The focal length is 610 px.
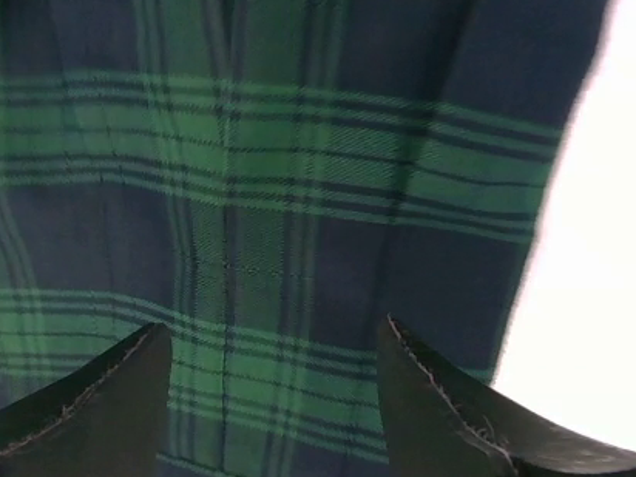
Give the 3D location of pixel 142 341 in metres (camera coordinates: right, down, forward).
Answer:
(-0.037, 0.022, 0.126)

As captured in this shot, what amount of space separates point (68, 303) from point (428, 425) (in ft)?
0.573

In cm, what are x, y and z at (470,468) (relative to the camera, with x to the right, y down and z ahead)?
(1.8, 2.7, 7.0)

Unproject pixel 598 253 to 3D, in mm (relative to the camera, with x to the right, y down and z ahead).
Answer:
(92, 5, 204)

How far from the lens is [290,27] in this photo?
16.0cm

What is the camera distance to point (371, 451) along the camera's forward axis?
0.663 feet

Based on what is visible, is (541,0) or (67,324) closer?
(541,0)

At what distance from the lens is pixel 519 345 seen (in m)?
0.220

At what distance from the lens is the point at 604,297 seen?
207 mm

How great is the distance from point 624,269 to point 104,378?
0.560ft

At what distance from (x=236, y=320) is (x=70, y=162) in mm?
78

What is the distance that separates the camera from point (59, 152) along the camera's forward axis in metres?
0.203

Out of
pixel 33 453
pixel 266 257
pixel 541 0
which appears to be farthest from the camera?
pixel 266 257

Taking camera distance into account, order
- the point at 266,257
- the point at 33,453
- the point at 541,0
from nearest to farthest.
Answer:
the point at 33,453 → the point at 541,0 → the point at 266,257

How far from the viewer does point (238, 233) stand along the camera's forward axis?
0.618 feet

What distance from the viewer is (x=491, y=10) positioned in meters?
0.153

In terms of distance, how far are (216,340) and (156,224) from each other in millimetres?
44

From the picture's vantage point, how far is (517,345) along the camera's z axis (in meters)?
0.220

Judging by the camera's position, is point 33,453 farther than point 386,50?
No

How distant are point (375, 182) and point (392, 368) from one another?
0.213ft

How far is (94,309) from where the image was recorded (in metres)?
0.226

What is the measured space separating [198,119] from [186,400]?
0.339 feet
